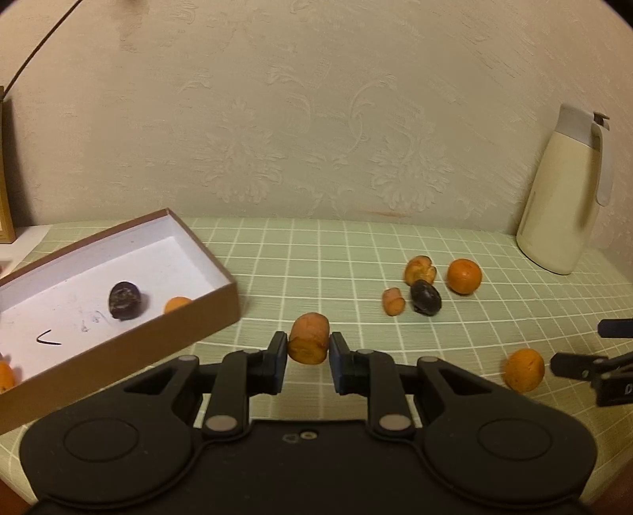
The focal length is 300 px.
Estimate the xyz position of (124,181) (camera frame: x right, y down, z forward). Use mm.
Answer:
(-326, -156, 425)

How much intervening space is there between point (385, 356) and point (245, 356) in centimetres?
4.9

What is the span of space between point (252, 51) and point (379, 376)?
426mm

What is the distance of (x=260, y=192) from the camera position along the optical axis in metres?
0.45

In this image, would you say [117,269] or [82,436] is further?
[117,269]

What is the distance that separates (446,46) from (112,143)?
0.56m

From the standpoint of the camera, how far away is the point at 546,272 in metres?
0.37

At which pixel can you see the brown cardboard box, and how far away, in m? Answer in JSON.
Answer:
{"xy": [119, 348], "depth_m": 0.193}

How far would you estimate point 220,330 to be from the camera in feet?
0.87

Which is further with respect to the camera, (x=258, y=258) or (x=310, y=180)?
(x=310, y=180)

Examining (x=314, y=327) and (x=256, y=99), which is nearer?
(x=314, y=327)

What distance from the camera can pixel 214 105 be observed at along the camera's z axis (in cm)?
36.8

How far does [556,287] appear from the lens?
1.102 ft

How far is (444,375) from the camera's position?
3.39 inches

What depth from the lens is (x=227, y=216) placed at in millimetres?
472

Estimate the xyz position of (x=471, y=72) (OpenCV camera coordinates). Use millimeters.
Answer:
(247, -303, 325)

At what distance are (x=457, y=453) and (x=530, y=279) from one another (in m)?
0.43

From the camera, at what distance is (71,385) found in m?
0.17
